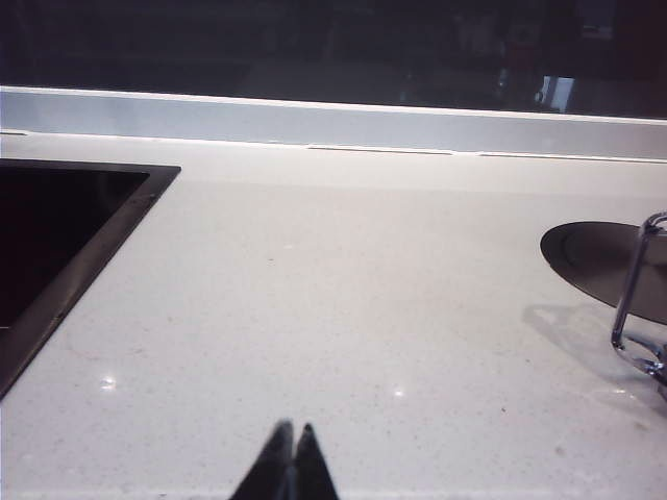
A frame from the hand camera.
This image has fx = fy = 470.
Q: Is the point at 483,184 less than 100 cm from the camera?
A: Yes.
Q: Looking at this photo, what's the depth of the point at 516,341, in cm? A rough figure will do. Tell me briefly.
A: In camera coordinates, the point at 516,341 has a depth of 29 cm.
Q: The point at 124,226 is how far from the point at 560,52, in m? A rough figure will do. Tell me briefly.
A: The real-world distance between the point at 560,52 and the point at 124,226 is approximately 0.57 m.
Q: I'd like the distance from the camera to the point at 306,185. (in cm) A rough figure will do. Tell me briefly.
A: The point at 306,185 has a depth from the camera of 50 cm.
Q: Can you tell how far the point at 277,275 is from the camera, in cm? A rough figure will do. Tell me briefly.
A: The point at 277,275 appears at a camera distance of 34 cm.
